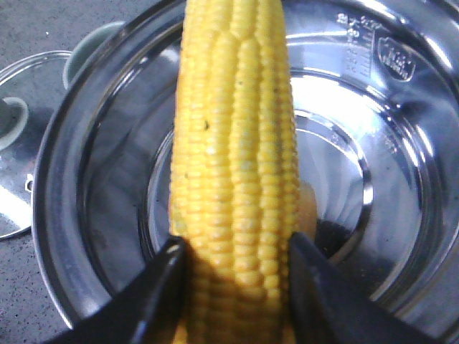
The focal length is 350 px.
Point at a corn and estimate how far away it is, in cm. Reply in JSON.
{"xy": [234, 184], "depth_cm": 9.9}
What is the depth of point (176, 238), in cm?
10.1
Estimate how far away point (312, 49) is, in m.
0.241
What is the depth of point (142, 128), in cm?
25.9
